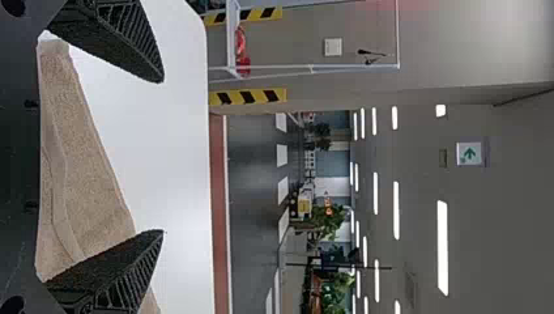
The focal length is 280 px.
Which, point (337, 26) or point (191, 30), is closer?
point (191, 30)

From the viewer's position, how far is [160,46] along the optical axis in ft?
1.53

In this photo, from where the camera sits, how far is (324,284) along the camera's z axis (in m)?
11.25

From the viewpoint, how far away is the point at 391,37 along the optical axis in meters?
2.08

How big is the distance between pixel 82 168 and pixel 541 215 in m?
3.00

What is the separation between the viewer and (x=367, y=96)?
223.6cm

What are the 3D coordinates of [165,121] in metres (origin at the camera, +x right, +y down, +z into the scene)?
(-0.190, -0.059, 0.479)

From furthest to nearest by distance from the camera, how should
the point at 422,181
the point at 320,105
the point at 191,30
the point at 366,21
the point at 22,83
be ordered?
the point at 422,181 > the point at 320,105 > the point at 366,21 > the point at 191,30 > the point at 22,83

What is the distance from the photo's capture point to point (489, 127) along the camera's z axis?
2.82 m

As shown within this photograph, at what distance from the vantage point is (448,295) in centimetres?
379.5

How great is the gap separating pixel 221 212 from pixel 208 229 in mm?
2493

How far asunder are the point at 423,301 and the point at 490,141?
3.28 m

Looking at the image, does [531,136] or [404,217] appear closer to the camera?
[531,136]

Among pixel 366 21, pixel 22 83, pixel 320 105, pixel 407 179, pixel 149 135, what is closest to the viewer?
pixel 22 83

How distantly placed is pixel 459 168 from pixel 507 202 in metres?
0.93

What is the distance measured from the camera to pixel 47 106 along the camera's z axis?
0.26m

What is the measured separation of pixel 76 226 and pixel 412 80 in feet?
7.20

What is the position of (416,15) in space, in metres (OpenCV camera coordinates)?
(1.010, -1.022, 2.037)

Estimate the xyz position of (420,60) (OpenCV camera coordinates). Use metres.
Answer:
(1.029, -0.684, 2.024)

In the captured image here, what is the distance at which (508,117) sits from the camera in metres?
2.52

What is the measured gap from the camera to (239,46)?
2040 mm

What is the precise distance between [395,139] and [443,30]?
15.634 feet

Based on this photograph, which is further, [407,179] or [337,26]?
[407,179]
